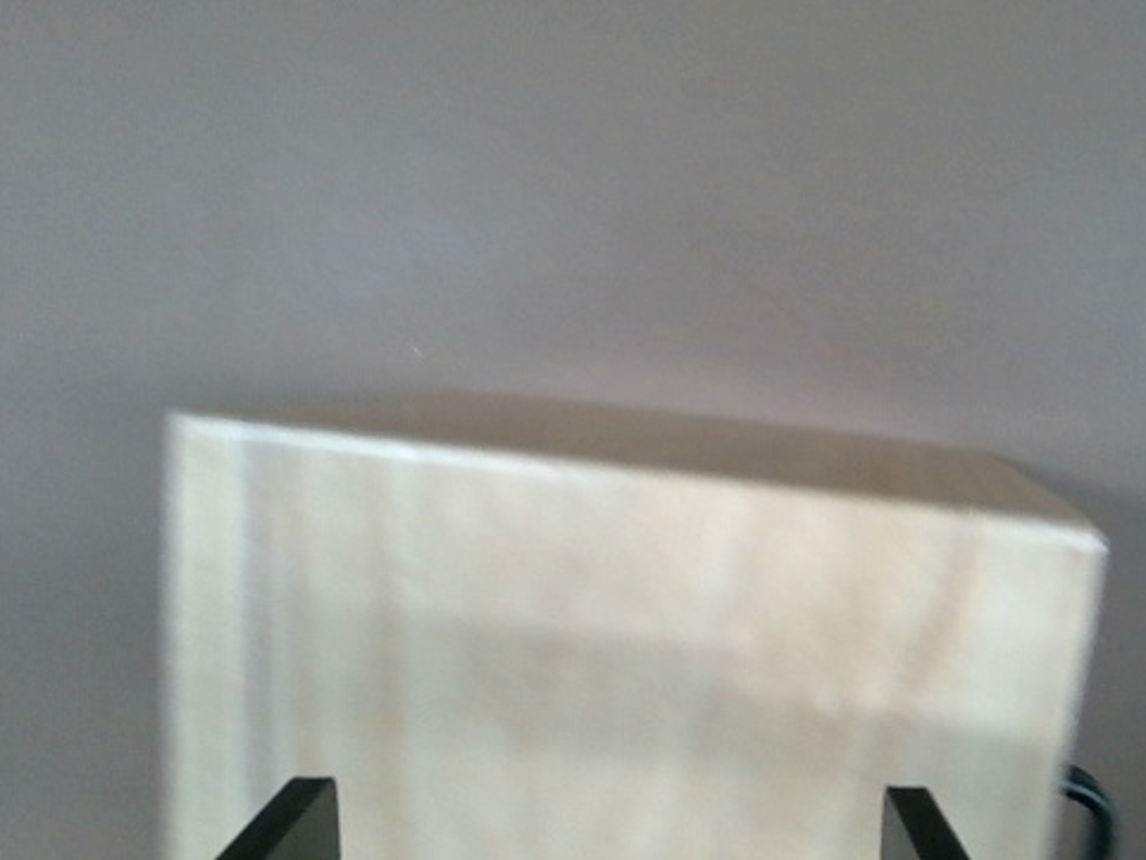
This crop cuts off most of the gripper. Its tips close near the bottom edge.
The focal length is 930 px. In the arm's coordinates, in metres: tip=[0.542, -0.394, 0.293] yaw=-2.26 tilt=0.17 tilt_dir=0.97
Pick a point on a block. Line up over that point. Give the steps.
Block: at (611, 663)
Spot straight below the gripper: (685, 686)
Offset right in the picture ≈ -0.020 m
Offset up in the picture ≈ 0.005 m
Picture right, in the arm's axes = (cos(yaw), sin(yaw)) = (cos(-2.26), sin(-2.26)) = (-0.636, -0.772)
Picture up, in the arm's axes = (-sin(yaw), cos(yaw)) = (0.772, -0.636)
Move = offset right × picture right + offset up × picture up = -0.020 × (-0.636, -0.772) + 0.005 × (0.772, -0.636) = (0.017, 0.012) m
Goal = tip + move = (0.542, -0.394) + (0.017, 0.012) = (0.559, -0.382) m
Distance to move = √(0.017² + 0.012²) = 0.021 m
Lined up before moving (within 0.02 m)? 0.021 ≥ 0.02, so no
